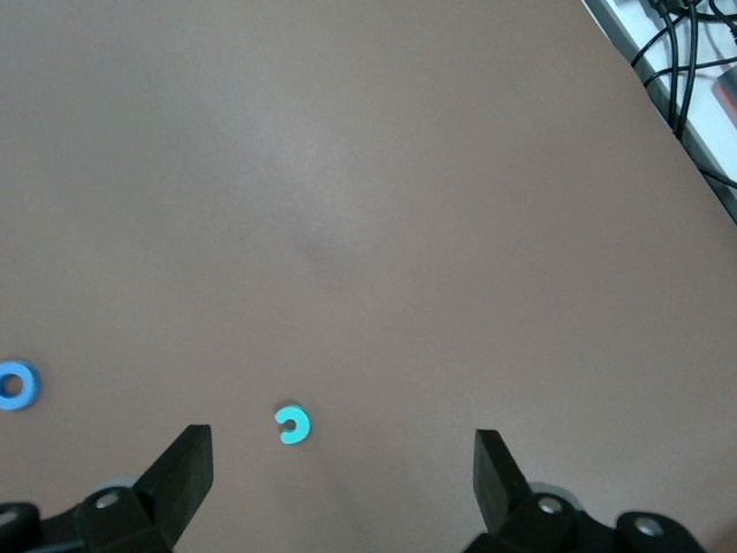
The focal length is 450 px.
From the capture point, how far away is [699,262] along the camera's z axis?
33.2cm

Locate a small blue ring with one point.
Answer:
[15,386]

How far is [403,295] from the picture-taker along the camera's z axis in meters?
0.32

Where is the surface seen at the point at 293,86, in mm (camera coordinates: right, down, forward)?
(-59, -145, 331)

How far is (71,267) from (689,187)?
0.46m

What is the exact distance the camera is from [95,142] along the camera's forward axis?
32.4 cm

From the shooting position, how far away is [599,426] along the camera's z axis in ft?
1.05

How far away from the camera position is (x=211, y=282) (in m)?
0.32

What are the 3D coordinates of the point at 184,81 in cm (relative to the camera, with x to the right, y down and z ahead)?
(-13.9, -14.9, 32.9)

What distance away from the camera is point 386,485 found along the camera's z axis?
1.027 feet

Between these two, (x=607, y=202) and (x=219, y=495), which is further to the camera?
(x=607, y=202)

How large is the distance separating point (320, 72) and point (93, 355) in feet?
0.86

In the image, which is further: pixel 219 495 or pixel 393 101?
pixel 393 101

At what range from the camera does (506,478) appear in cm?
11.7

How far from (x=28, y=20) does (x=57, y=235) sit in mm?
162

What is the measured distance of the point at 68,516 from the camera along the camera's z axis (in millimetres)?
109

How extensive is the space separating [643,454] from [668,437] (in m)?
0.02
